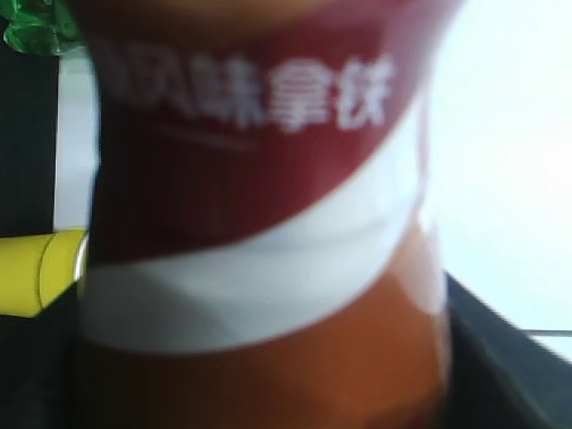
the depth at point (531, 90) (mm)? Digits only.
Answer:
452
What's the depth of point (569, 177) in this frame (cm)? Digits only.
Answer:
45.2
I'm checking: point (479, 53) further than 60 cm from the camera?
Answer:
No.
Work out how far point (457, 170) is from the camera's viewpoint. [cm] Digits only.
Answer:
45.6
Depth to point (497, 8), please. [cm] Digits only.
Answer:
45.3
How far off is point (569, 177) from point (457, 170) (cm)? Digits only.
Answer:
8.6
